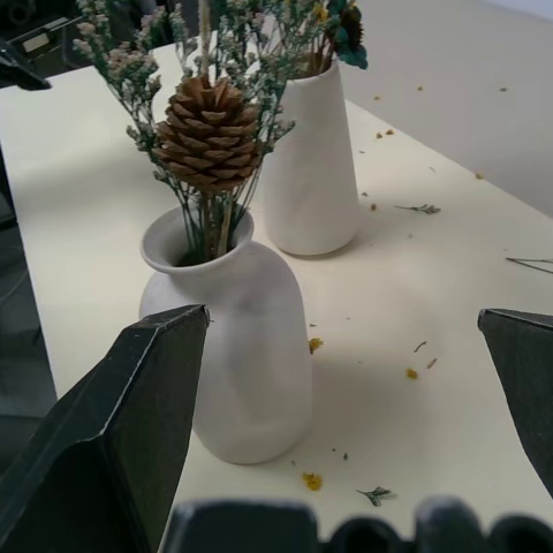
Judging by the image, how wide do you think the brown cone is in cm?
Approximately 3.6cm.
